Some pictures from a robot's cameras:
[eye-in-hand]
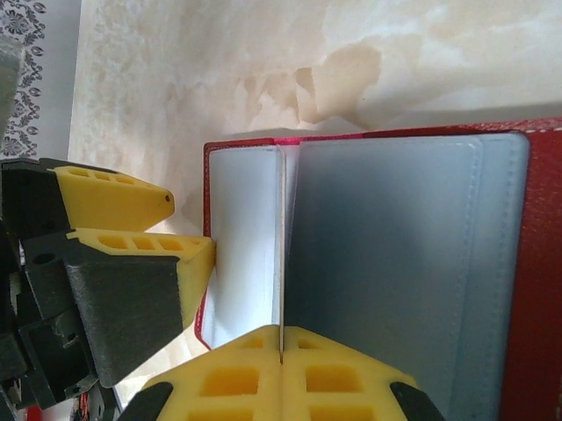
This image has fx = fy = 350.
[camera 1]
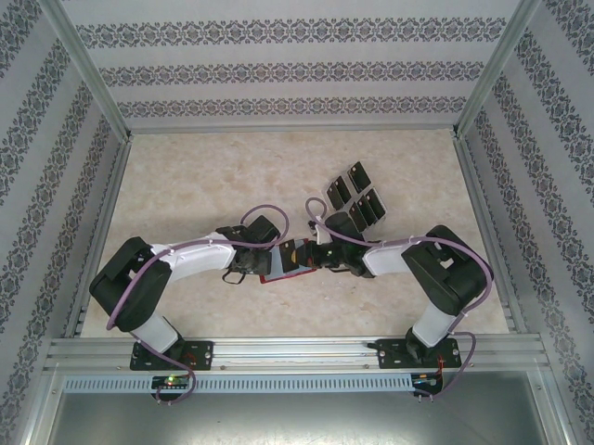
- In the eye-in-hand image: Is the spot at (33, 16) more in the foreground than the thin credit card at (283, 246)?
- No
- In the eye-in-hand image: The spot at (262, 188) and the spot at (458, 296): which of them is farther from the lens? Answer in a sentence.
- Between the spot at (262, 188) and the spot at (458, 296), the one lying at greater depth is the spot at (262, 188).
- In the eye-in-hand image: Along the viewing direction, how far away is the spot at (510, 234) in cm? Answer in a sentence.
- The range from the camera to the spot at (510, 234) is 7.2 centimeters.
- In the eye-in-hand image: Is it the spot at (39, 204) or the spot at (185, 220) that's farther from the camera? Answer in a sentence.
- Between the spot at (185, 220) and the spot at (39, 204), the one that lies farther from the camera is the spot at (185, 220).
